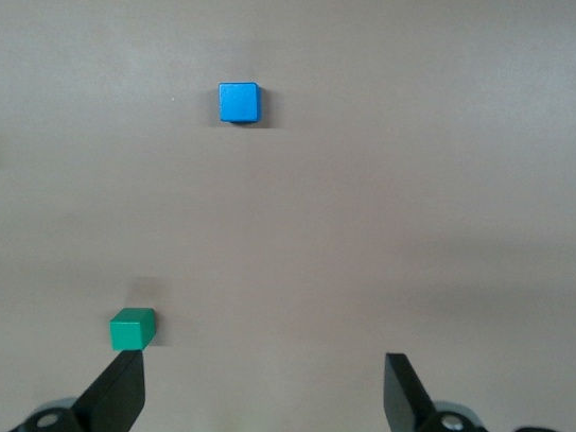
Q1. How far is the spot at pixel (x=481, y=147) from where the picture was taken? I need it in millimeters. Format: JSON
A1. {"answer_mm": 580}

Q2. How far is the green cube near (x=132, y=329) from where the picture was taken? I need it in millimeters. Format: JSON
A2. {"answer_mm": 622}

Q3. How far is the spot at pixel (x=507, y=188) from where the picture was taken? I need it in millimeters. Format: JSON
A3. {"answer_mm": 590}

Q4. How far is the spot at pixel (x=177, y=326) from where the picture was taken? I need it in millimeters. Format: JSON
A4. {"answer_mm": 671}

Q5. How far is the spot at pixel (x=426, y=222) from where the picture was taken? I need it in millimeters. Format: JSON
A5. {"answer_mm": 608}

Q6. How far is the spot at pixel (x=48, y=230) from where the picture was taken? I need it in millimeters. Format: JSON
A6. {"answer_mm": 649}

